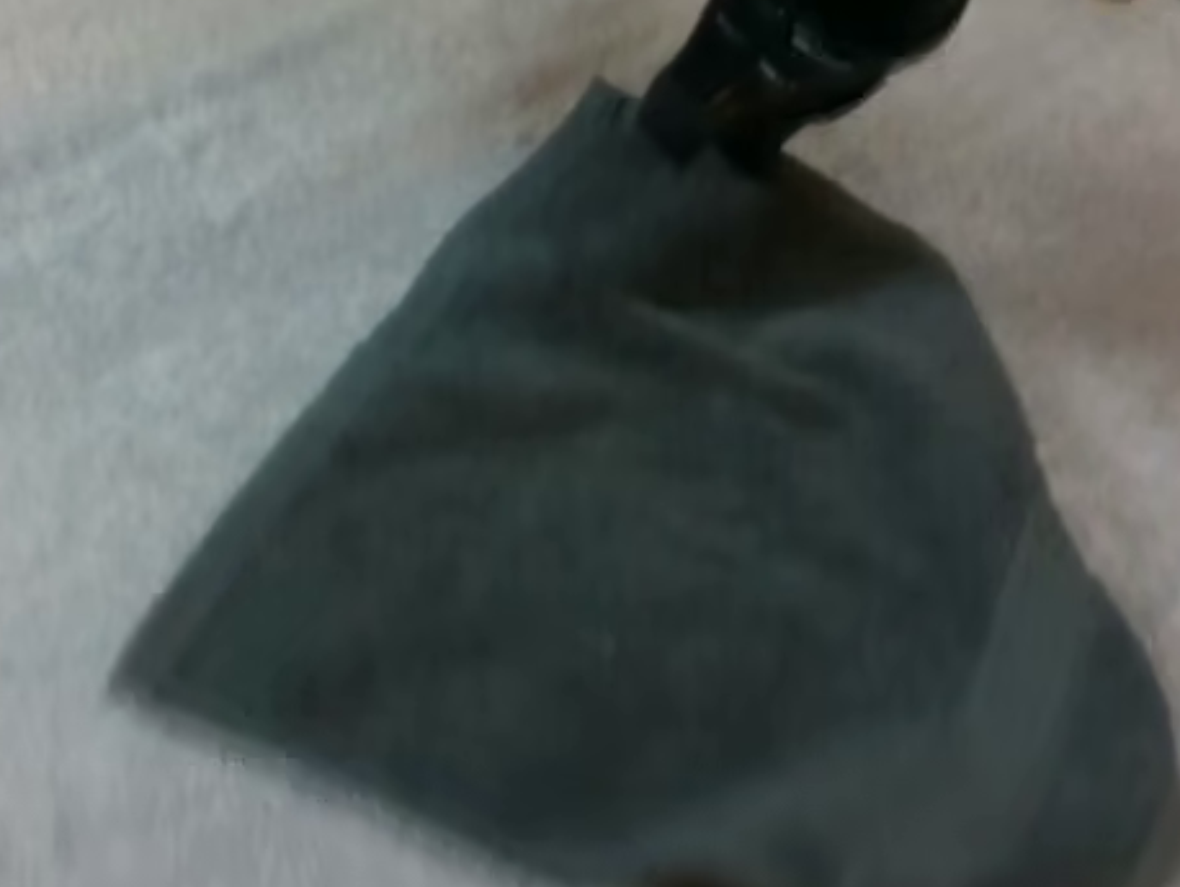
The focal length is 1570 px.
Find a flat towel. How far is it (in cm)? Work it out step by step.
Pixel: (671, 604)
Opposite edges: (338, 374), (1171, 740)
Apparent size = sqrt((1171 - 338)^2 + (740 - 374)^2) = 910 px
Real size ≈ 23.2 cm
Distance from the camera = focal length * real size / apparent size = 1570 * 23.2 / 910 = 40.0 cm
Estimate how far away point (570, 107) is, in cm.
51.1
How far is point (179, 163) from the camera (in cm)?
46.1
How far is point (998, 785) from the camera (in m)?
0.368
